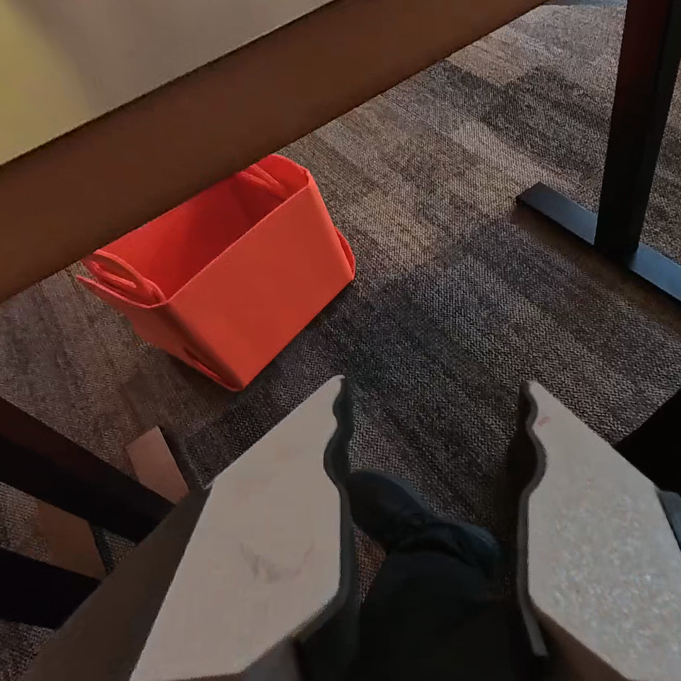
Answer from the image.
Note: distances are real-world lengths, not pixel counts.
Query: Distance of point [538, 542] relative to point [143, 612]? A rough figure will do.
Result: 2 in.
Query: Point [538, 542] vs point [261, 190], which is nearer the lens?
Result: Point [538, 542].
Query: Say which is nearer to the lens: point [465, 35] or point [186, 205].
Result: Point [465, 35].
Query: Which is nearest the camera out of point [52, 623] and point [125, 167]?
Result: Point [125, 167].
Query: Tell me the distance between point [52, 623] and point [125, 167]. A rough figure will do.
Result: 34 in.
